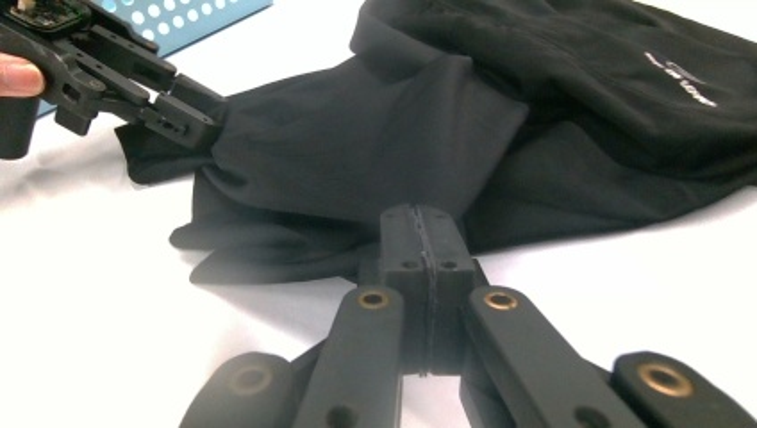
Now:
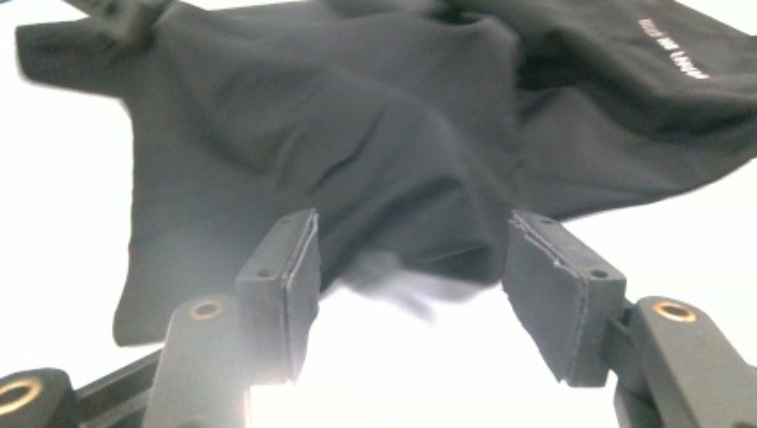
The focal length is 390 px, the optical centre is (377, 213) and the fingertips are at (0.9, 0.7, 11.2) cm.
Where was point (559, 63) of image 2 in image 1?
[558, 103]
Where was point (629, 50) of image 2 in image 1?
[628, 86]
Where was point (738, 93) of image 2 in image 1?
[739, 122]
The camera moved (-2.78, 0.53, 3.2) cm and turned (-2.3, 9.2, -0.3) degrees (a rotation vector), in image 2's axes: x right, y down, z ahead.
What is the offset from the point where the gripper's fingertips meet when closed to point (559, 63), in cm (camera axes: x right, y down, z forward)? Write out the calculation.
Match in image 1: (558, 103)
Lens distortion: small
With the camera's turn undone = (558, 103) rotated by (2.3, -9.2, 0.3) degrees = (489, 94)
Shift in x = 489 - 559 = -70 px
Pixels from centre = 489 - 377 = 112 px
Depth = (focal length · move right - pixels from centre · move ahead) / shift = (390 · (-2.78) - 112 · 3.2) / (-70) = (-1084.2 - 358.4) / (-70) = -1442.6 / (-70) = 20.6 cm
Right of the camera = (x - centre x) · depth / focal length = (559 - 377) · 20.6 / 390 = 9.6 cm
Down from the camera = (y - centre y) · depth / focal length = (63 - 213) · 20.6 / 390 = -7.9 cm
Offset = (right, down, depth) - fingertips = (9.6, -7.9, 20.6) - (0.9, 0.7, 11.2) = (8.7, -8.6, 9.4) cm
Between the fingers? no
